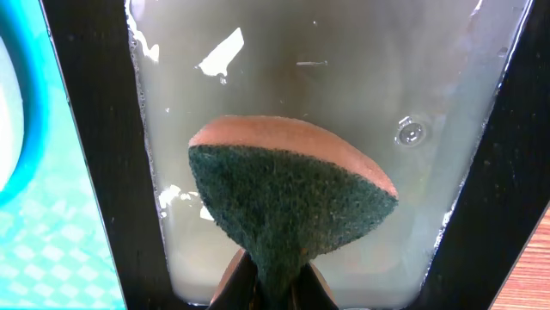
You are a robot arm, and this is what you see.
### Point column 338, row 184 or point column 33, row 168, which one's closer? Reply in plain English.
Checking point column 33, row 168 against point column 338, row 184, the one with less depth is point column 338, row 184.

### Would you say point column 39, row 62 or point column 468, row 256 is farther from the camera? Reply in plain English.
Looking at point column 39, row 62 and point column 468, row 256, the one further back is point column 468, row 256.

### Please compare the sponge @ column 292, row 207 and point column 426, row 46 and say which is nearer to the camera. Reply in plain English.
The nearer to the camera, of the sponge @ column 292, row 207 and point column 426, row 46, is the sponge @ column 292, row 207.

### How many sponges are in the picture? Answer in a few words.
Just one.

### Point column 468, row 256 to the sponge @ column 292, row 207, how far in inches? Reply in plain English.
The direct distance between point column 468, row 256 and the sponge @ column 292, row 207 works out to 5.5 inches.

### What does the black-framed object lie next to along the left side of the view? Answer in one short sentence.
It lies next to a light blue patterned surface.

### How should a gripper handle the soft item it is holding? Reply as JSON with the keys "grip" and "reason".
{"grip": "Pinch it firmly enough that it does not slip, and keep the jaws clear of the surface below.", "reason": "It is soft and squashes when pinched, so it could slide out if held loosely."}

